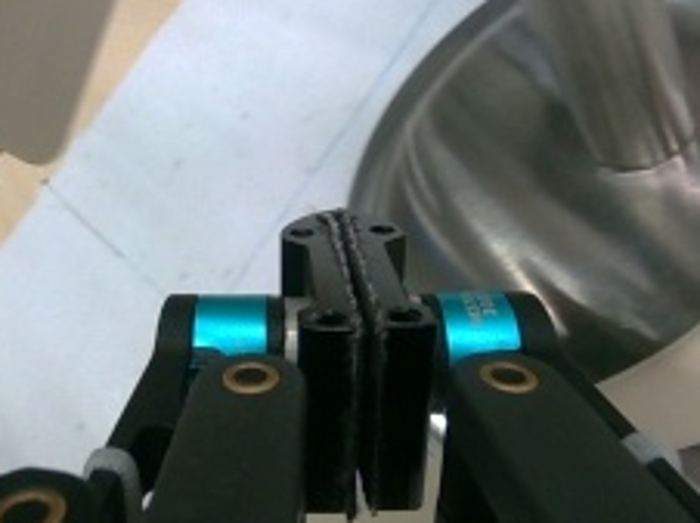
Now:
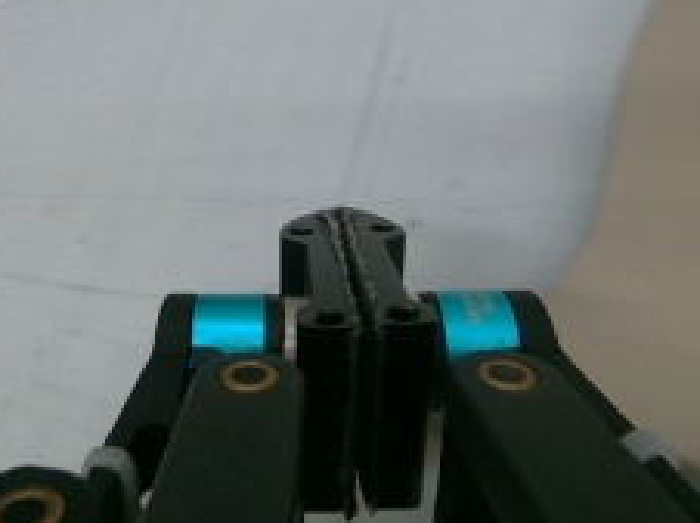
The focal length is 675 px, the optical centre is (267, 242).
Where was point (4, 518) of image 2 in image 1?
on the gripper
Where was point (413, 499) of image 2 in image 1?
on the gripper
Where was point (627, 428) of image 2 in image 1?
on the gripper
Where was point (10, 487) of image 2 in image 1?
on the gripper
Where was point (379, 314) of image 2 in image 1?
on the gripper
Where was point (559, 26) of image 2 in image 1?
out of view
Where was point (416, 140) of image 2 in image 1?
out of view
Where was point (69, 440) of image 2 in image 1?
out of view
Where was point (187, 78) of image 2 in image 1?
out of view
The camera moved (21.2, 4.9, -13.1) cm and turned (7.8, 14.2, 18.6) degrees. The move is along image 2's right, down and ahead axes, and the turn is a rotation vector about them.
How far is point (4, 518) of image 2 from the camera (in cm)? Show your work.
In image 1: it moves with the camera, so can't triangulate
Estimated depth ≈ 5.3 cm
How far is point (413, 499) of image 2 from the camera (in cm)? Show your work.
In image 1: it moves with the camera, so can't triangulate
Estimated depth ≈ 7.7 cm
